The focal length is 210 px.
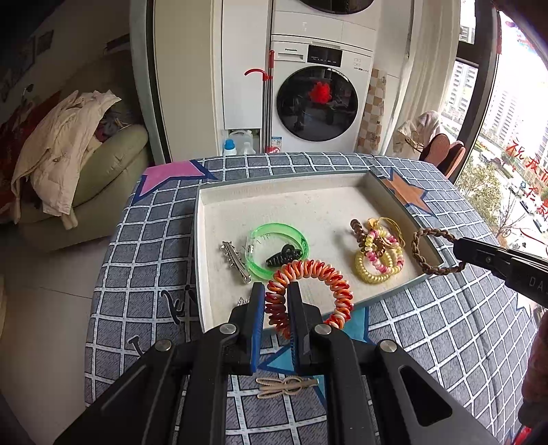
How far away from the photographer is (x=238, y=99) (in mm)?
1032

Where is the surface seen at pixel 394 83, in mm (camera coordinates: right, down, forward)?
(830, -1062, 1034)

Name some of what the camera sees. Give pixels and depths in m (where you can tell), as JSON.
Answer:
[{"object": "checked tablecloth", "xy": [147, 260], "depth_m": 0.240}, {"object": "silver clip", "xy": [234, 256], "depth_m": 0.237}, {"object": "orange-and-white spiral hair tie", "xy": [319, 270]}, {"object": "beige hair clip", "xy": [286, 387], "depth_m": 0.154}, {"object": "washing machine", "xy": [319, 102], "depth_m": 1.038}, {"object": "shallow tray", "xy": [202, 240]}]

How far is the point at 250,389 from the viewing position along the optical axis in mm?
152

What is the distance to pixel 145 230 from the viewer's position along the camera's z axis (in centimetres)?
27.5

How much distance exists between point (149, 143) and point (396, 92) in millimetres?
1655

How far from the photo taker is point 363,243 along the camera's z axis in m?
0.240

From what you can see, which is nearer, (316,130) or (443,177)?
(443,177)

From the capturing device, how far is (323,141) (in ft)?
4.063

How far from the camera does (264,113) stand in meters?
0.950

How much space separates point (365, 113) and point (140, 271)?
4.789 ft

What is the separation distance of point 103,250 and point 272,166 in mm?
1042

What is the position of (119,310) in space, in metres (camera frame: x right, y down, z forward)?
(-0.187, 0.092, 0.189)

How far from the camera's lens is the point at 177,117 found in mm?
793

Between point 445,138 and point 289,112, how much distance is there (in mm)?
852

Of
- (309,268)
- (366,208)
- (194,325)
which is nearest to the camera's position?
(309,268)

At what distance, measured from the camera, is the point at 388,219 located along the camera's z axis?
28.7cm

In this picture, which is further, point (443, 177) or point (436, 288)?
point (443, 177)
